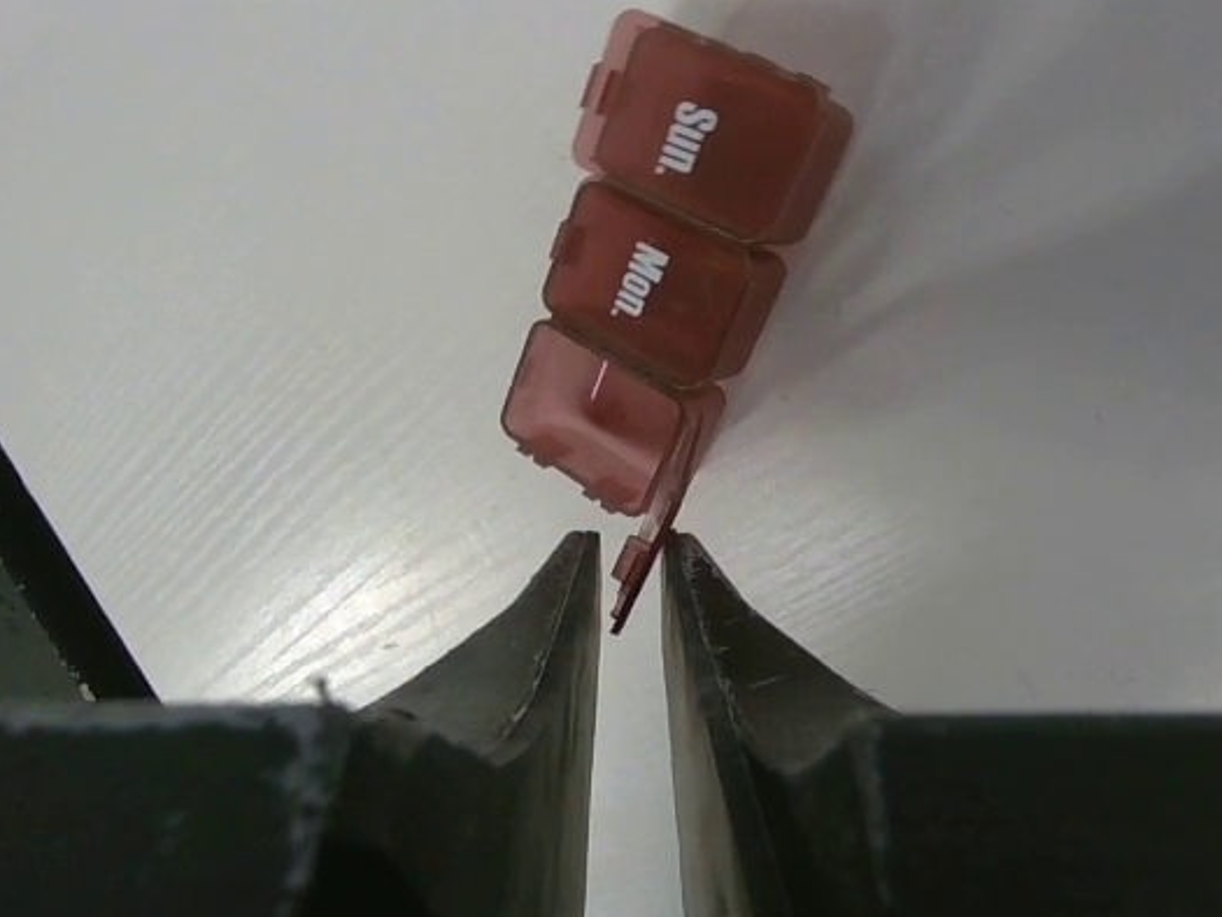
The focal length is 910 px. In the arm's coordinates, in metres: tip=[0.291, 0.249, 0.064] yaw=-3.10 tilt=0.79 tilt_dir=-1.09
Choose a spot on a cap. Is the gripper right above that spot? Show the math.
Cap: at (727, 138)
Going straight down, the gripper lands at: (723, 487)
Gap right in the picture ≈ 0.011 m
Gap up in the picture ≈ 0.066 m
Picture right, in the arm's axes = (cos(yaw), sin(yaw)) = (cos(-3.10), sin(-3.10)) = (-0.999, -0.042)
Picture up, in the arm's axes = (-sin(yaw), cos(yaw)) = (0.042, -0.999)
Move = gap right × picture right + gap up × picture up = 0.011 × (-0.999, -0.042) + 0.066 × (0.042, -0.999) = (-0.008, -0.066) m
New position = tip + move = (0.291, 0.249) + (-0.008, -0.066) = (0.283, 0.183) m
Length of the move = √((-0.008)² + (-0.066)²) = 0.066 m
Lined up (within 0.02 m)? 0.066 ≥ 0.02, so no
